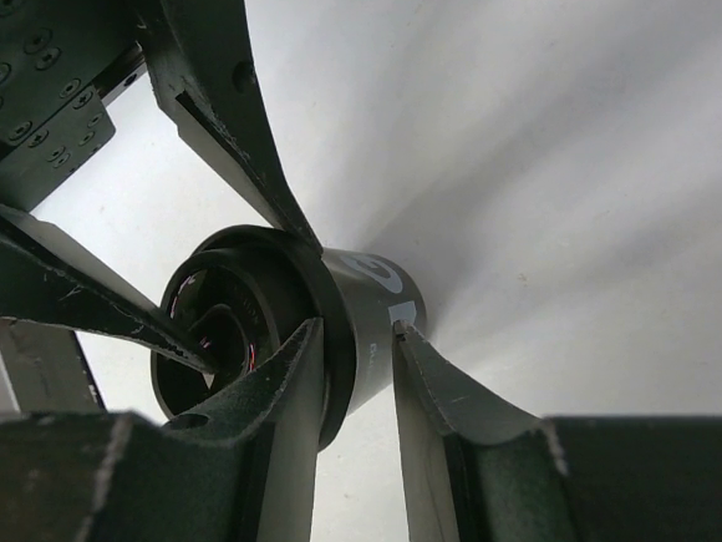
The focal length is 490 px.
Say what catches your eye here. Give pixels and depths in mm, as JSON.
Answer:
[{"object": "cup wall", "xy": [375, 298], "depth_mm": 199}]

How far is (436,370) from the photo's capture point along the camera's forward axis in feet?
0.330

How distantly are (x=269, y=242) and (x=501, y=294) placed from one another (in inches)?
4.53

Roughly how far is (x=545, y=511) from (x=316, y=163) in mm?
257

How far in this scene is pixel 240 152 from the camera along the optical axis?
0.139 meters

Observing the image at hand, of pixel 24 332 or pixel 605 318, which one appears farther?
pixel 24 332

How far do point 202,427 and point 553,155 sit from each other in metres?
0.194

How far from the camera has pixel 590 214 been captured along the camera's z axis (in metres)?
0.207

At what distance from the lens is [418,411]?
0.083 meters

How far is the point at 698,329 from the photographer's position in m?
0.188

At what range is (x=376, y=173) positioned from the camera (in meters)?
0.259

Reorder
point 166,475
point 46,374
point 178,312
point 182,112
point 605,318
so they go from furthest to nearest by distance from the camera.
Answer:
point 46,374
point 605,318
point 178,312
point 182,112
point 166,475

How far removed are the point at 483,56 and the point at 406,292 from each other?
0.379 feet

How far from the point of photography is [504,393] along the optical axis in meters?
0.228

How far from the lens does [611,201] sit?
0.665 feet

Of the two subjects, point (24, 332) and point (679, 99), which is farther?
point (24, 332)

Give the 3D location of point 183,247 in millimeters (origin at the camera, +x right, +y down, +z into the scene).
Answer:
(-122, -16, 335)

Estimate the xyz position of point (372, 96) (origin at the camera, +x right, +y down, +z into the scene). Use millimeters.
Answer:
(6, -92, 257)
